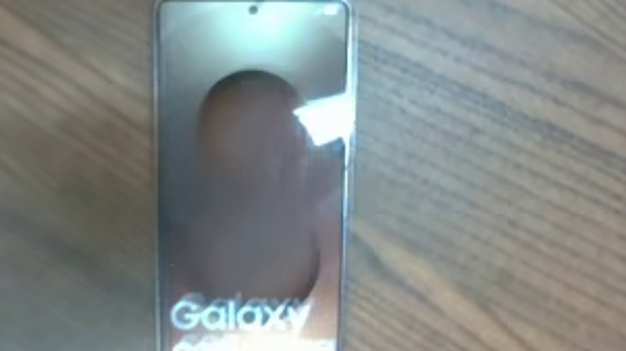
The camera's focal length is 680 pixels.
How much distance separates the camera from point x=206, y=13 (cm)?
26.7 cm
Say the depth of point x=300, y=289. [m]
0.285 m
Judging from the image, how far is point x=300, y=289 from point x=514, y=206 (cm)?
10.1 cm
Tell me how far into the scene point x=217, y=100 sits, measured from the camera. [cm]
27.5 cm
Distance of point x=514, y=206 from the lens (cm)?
30.6 cm
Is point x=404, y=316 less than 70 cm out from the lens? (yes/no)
yes
